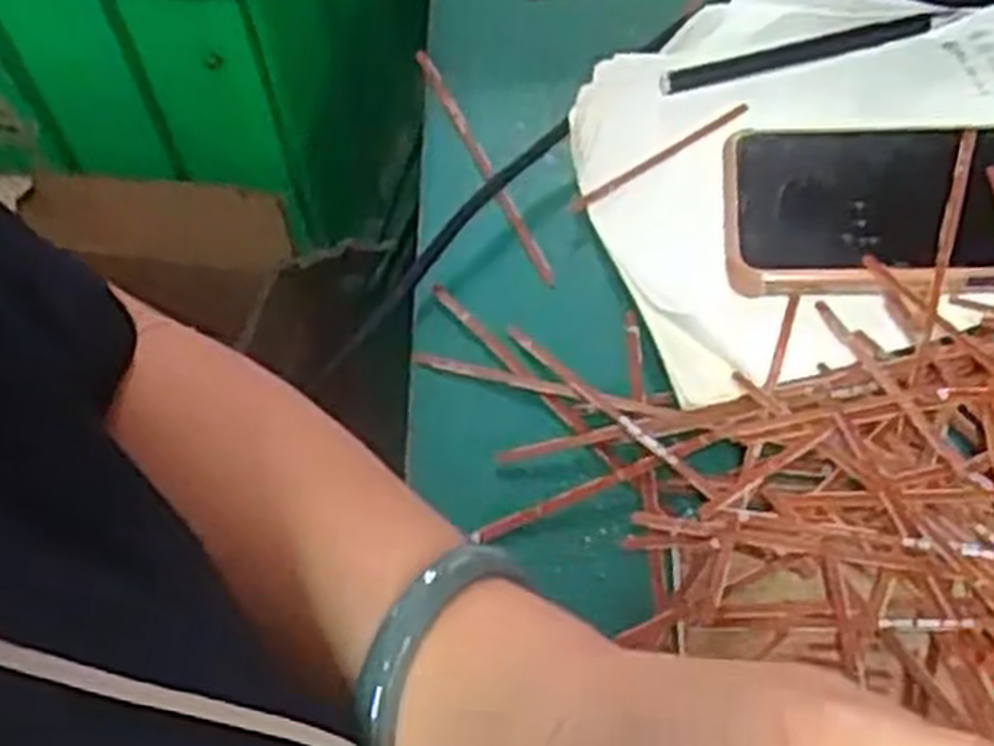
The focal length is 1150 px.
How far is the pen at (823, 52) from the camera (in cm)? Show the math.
Edges: (663, 82), (950, 12)
Real span across the line of sight ≈ 12.1 cm
Span in pixels = sqrt((950 - 663)^2 + (82 - 12)^2) = 295 px
Distance from the camera = focal length * real span / span in pixels = 1150 * 12.1 / 295 = 47.2 cm
